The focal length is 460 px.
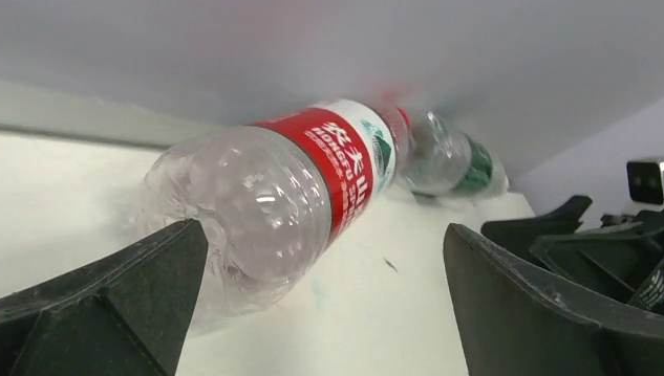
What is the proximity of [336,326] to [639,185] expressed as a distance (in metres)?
0.356

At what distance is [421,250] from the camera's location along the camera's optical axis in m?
0.347

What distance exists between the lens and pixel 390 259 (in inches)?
12.01

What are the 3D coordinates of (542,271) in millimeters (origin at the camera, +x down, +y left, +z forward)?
(18, -46, 99)

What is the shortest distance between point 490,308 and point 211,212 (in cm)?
9.7

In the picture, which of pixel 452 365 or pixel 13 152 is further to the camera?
pixel 452 365

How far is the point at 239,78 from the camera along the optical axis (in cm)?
23.9

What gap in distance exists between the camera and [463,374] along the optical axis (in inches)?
11.81

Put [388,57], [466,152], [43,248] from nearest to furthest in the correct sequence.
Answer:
[43,248], [388,57], [466,152]

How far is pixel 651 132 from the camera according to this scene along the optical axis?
73.1cm

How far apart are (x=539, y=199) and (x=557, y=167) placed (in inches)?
2.58

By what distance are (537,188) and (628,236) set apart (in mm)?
497

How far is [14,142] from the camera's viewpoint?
5.90 inches

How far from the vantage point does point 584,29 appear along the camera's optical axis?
1.226 feet

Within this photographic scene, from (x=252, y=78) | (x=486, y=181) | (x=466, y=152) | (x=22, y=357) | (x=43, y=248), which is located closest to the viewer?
(x=22, y=357)

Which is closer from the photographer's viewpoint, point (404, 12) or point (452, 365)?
point (404, 12)

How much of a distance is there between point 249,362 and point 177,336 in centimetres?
5.6

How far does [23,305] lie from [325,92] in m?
0.232

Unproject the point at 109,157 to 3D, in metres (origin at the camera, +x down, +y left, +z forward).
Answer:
(-0.012, 0.086, 0.176)

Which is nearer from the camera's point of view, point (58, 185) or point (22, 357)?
point (22, 357)

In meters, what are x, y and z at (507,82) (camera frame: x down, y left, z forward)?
(-0.096, -0.158, 0.406)

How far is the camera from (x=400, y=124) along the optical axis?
0.329 m

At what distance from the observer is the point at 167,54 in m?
0.203
